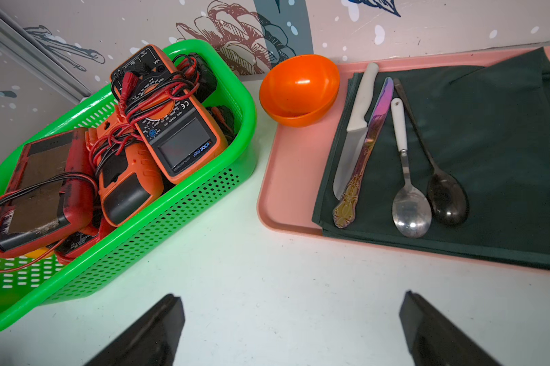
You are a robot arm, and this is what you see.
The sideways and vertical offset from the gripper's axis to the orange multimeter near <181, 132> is 132mm left and 8mm up.
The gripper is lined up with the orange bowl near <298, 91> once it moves 11mm right and 38mm up.
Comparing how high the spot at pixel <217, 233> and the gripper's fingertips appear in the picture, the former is higher.
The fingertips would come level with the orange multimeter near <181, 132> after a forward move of 202mm.
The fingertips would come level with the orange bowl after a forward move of 302mm.
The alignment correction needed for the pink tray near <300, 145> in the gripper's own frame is 14mm right and 25mm down.
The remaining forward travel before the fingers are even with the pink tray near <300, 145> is 254mm.
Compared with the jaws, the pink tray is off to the right.
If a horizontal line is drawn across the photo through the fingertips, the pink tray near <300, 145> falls above it.
